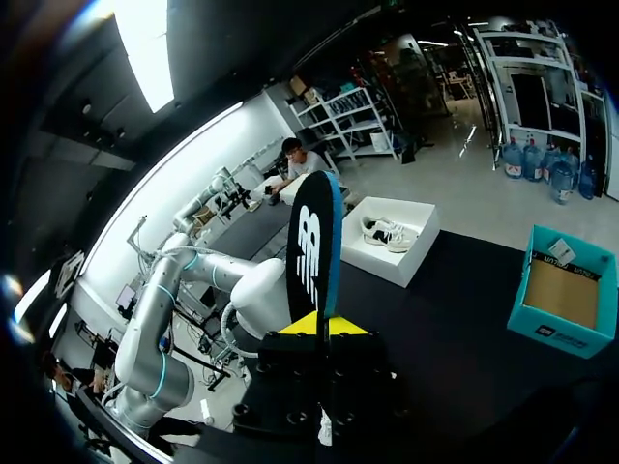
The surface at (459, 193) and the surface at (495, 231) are 73 cm apart.
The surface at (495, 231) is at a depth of 137 cm.
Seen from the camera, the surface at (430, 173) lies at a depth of 249 cm.
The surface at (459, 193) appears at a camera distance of 194 cm.
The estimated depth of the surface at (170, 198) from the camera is 341 cm.
